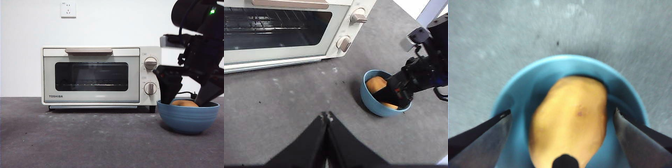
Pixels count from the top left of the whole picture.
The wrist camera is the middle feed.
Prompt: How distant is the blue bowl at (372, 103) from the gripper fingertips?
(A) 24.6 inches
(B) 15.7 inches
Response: (B) 15.7 inches

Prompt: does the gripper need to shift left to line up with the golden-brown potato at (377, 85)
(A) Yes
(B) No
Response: (B) No

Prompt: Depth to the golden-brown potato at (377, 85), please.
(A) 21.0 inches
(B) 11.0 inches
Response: (A) 21.0 inches

